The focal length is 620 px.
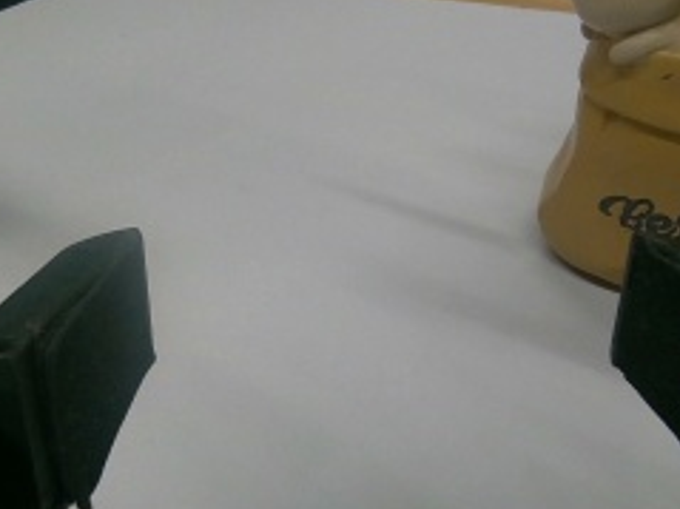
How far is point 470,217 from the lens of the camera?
0.234 m

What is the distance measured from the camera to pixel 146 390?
0.608 ft

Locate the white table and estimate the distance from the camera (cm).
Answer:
(294, 154), 28.1 cm

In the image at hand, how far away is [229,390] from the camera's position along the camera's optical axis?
0.182 metres

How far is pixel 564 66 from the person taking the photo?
1.065 feet

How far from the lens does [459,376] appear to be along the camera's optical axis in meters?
0.178

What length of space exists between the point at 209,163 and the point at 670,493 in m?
0.218

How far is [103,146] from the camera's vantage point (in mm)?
307

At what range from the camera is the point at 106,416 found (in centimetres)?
7.6

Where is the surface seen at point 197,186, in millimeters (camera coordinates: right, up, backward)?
(-62, 30, -269)

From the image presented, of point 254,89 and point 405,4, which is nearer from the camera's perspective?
point 254,89

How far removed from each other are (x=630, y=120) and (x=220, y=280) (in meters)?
0.140

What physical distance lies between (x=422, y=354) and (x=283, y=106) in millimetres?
180

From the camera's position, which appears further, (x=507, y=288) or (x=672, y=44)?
(x=507, y=288)

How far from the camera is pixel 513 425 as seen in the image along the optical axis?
16.4cm

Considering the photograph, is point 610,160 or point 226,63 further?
point 226,63

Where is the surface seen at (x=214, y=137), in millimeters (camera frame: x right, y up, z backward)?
(-61, 57, -301)
